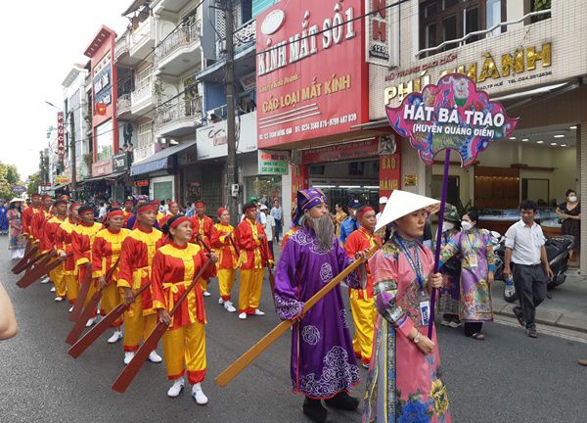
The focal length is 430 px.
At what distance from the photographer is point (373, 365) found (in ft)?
8.89

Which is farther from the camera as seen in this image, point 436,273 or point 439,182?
point 439,182

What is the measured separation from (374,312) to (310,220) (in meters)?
1.72

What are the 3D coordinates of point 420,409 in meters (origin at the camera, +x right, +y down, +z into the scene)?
(0.72, 1.13, 2.46)

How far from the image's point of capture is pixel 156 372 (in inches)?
184

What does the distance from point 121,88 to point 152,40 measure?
8888 millimetres

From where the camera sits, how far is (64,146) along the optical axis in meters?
40.8

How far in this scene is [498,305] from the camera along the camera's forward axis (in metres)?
7.20

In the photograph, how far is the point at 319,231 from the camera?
3490 millimetres

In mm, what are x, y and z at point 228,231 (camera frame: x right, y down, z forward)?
(-1186, 365, 7902)

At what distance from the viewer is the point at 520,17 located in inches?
346

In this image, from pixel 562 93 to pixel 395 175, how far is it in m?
4.40

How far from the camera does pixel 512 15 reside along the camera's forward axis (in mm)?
9023

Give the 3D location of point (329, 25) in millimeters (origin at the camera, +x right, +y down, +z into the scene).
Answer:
(971, -5044, 11797)

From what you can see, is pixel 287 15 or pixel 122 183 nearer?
pixel 287 15

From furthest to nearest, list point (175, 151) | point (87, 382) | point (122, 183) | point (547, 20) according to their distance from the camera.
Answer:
point (122, 183) → point (175, 151) → point (547, 20) → point (87, 382)

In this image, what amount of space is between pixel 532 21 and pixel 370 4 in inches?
142

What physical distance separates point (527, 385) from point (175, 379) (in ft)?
10.9

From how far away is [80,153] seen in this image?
42219 millimetres

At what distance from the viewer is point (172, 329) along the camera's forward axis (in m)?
3.89

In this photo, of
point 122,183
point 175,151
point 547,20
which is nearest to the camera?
point 547,20

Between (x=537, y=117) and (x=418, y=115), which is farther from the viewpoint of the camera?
(x=537, y=117)

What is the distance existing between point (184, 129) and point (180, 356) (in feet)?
62.3
